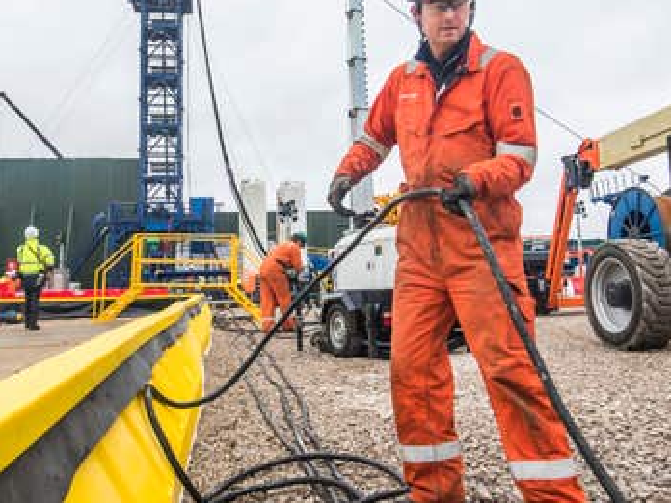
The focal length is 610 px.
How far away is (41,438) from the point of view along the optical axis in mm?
1047

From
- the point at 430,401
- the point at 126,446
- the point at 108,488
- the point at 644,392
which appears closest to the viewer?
the point at 108,488

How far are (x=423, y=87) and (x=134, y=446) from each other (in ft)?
5.35

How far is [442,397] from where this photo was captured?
2227 millimetres

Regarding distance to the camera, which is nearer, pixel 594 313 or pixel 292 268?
pixel 594 313

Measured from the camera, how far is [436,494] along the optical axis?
2.16 meters

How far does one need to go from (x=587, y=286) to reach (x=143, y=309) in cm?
1149

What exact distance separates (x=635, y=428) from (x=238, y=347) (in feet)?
17.3

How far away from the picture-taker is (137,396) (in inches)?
76.4

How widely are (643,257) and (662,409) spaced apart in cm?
213

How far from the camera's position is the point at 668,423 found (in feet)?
10.4

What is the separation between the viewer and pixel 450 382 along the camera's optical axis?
225 cm

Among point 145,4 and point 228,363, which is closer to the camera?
point 228,363

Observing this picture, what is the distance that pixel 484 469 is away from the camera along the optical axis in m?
2.66

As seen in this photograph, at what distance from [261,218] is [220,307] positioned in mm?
3425

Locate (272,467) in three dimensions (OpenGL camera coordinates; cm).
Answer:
(-26, -85, -247)

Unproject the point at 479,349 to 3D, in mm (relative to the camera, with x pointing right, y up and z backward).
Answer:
(461, -317, -2087)

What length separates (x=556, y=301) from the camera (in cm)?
920

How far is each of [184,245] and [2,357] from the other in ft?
41.0

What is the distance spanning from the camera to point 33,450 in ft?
3.29

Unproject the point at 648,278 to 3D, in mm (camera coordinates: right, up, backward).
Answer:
(2461, -198, -5159)

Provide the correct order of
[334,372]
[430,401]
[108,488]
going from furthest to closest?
[334,372] > [430,401] > [108,488]

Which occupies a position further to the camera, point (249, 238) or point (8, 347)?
point (249, 238)
